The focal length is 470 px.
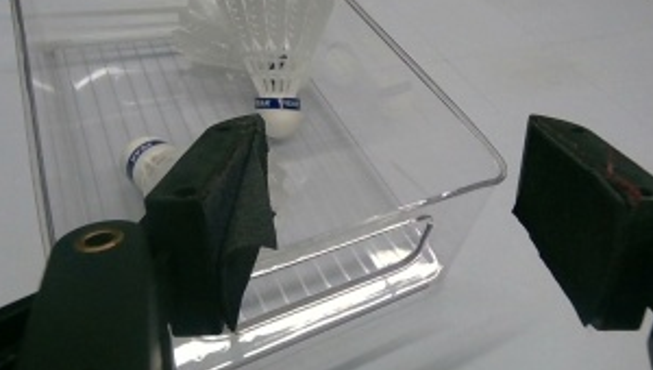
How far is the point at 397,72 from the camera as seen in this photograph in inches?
9.43

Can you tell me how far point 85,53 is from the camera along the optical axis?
0.323 metres

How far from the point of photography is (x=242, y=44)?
0.272 metres

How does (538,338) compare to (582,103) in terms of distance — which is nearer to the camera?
(538,338)

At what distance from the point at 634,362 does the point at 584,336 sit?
0.085 ft

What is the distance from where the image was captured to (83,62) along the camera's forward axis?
1.042 feet

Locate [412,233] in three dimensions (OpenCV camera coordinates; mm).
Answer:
(34, 19, 182)

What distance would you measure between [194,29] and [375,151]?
12.7 centimetres

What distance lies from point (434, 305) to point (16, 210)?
8.01 inches

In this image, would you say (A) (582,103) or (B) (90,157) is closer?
(B) (90,157)

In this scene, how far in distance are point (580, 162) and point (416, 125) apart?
157 millimetres

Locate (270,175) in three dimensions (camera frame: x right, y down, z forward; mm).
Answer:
(-30, -6, 270)

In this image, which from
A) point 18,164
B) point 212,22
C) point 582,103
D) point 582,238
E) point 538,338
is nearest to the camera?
point 582,238

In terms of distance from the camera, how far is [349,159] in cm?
28.5

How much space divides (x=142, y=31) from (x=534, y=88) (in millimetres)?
305

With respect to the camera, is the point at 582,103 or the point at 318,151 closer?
the point at 318,151

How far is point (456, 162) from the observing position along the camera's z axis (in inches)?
8.39

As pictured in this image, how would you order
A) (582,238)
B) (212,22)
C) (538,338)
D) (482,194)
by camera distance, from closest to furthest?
(582,238), (482,194), (538,338), (212,22)

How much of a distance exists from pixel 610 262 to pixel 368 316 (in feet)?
0.505

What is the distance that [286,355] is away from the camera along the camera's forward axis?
0.202 metres

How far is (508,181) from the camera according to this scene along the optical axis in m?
0.293

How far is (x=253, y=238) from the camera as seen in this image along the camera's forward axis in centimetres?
9.8

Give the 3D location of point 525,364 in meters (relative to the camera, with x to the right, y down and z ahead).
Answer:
(0.092, 0.083, 0.210)
